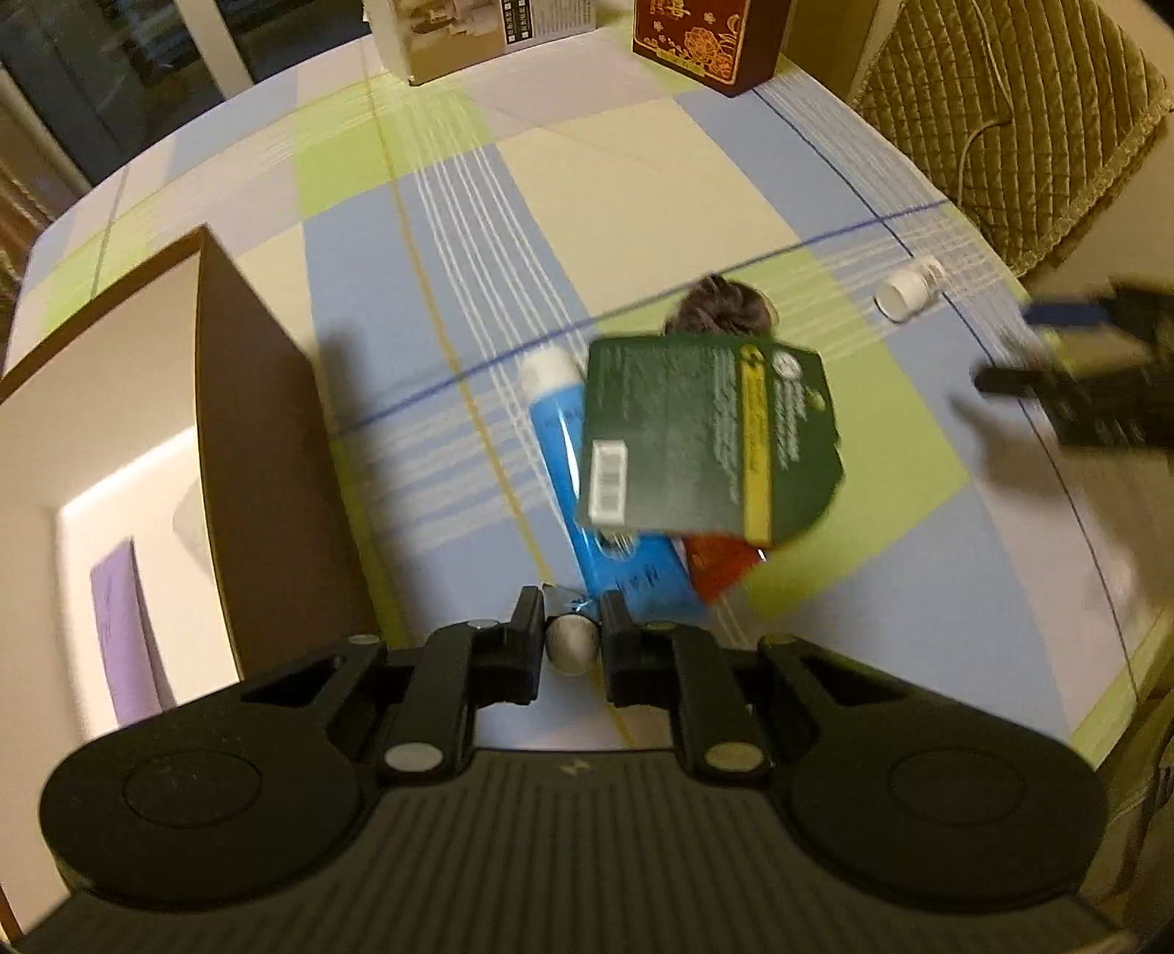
camera frame is x right, y down, z forward. where is the green card pack, in m? Answer: [0.043, -0.021, 0.207]
Relative to the camera, what is the 3D location of the blue tube? Give three values in m along the axes x right, y down, z forward. Answer: [0.020, 0.031, 0.210]
